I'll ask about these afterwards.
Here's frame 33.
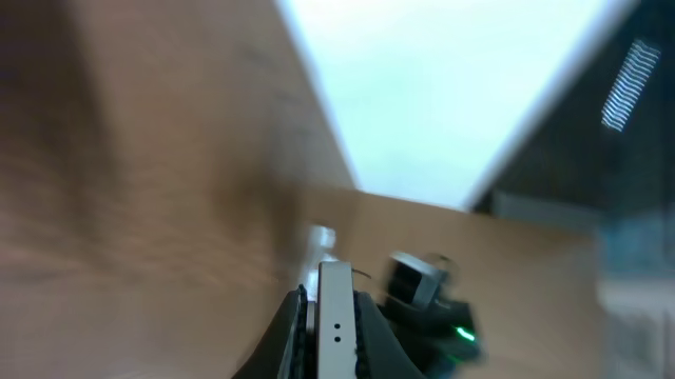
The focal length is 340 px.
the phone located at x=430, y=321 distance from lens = 13.3 inches
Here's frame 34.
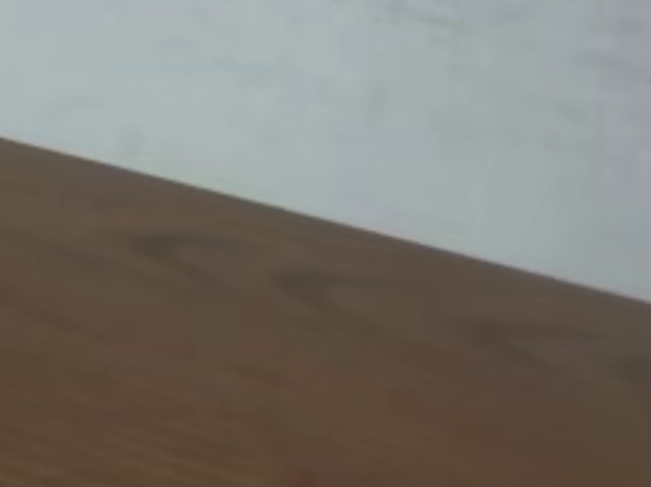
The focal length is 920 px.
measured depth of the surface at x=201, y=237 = 21.7 inches
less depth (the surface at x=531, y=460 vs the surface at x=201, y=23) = The surface at x=531, y=460
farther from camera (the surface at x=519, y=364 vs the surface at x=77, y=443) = The surface at x=519, y=364
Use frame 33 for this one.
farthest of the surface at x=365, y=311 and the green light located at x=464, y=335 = The green light located at x=464, y=335
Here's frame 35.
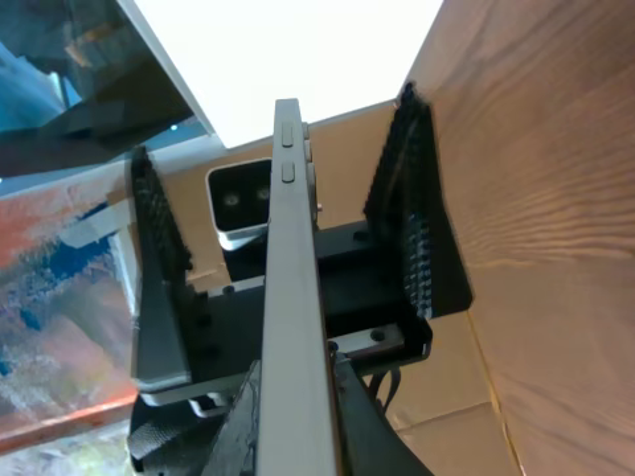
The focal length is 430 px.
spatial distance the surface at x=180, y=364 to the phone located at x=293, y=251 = 2.9 inches
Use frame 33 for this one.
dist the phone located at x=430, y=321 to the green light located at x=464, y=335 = 2.7 inches
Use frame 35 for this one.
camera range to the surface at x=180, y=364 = 5.6 inches
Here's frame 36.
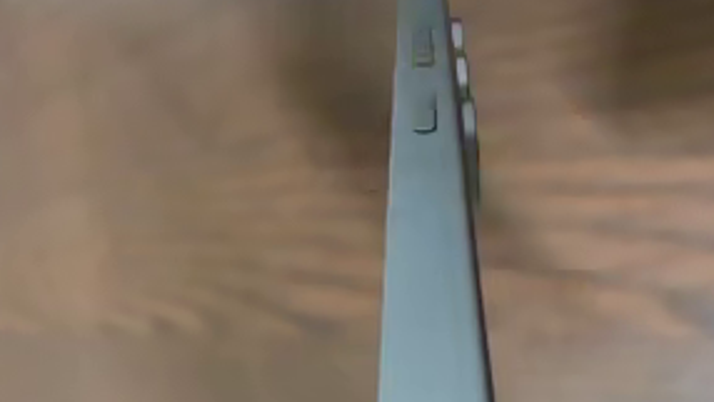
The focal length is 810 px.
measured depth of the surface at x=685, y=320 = 8.1 inches
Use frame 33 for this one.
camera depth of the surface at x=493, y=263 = 43.0 inches
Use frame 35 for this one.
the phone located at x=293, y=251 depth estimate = 3.7 inches
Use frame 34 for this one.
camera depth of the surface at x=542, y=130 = 24.8 inches
